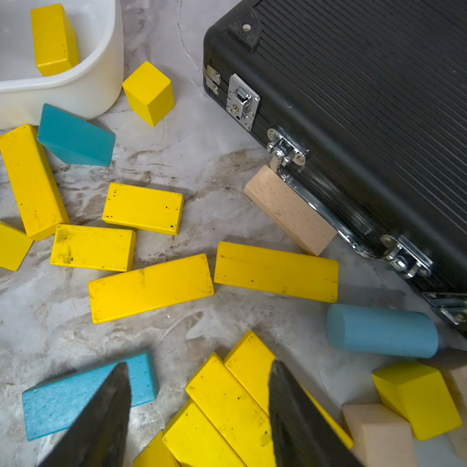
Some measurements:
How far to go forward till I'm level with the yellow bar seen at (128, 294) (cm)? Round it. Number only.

10

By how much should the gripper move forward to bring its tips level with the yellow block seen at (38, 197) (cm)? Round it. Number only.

14

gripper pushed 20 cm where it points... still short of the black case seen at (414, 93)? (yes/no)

No.

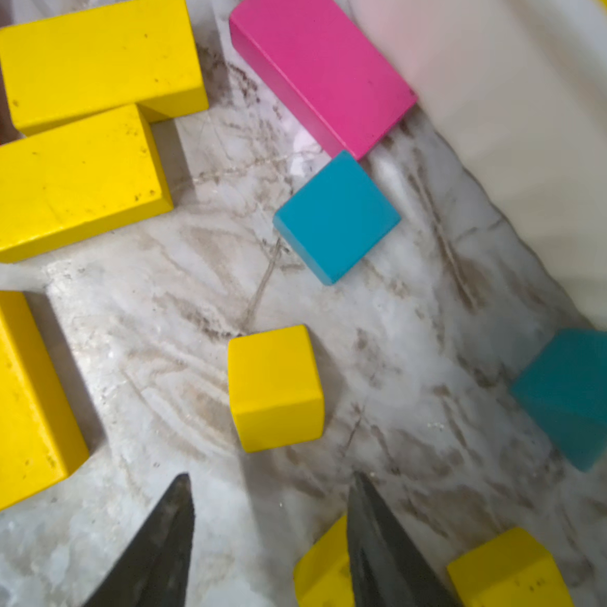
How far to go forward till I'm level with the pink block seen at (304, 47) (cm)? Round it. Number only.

7

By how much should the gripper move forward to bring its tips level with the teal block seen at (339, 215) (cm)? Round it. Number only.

5

